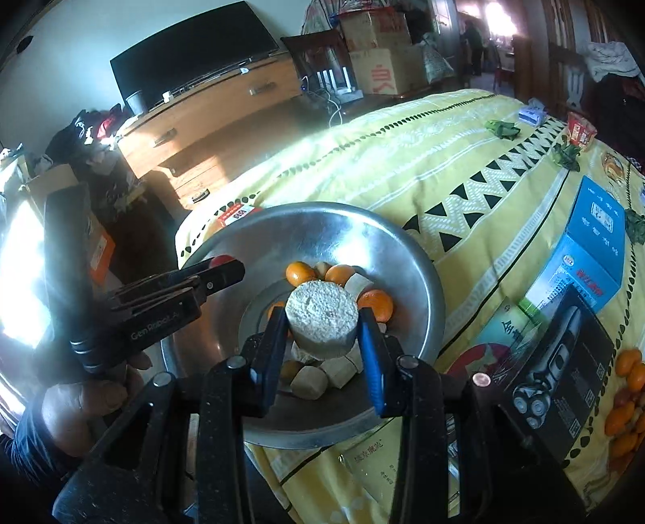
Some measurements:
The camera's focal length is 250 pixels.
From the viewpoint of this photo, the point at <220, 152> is 101.1 cm away.
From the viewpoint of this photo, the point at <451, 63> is 131.6 cm away.
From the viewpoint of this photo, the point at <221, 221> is 43.0 cm away.
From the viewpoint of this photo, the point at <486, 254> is 29.1 cm away.
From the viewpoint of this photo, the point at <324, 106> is 116.7 cm away.
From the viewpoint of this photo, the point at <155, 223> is 101.4 cm away.
